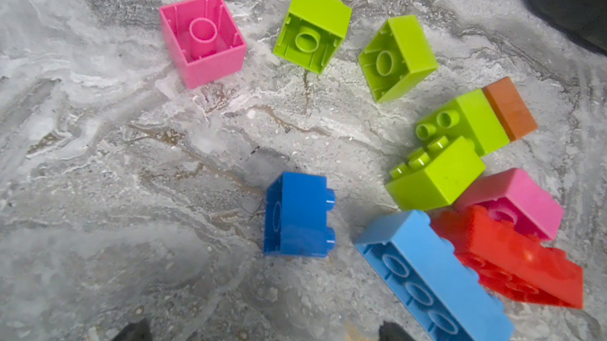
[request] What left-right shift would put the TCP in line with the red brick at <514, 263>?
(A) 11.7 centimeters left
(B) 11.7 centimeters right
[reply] (B)
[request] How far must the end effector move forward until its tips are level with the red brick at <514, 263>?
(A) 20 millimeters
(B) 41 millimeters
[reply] (B)
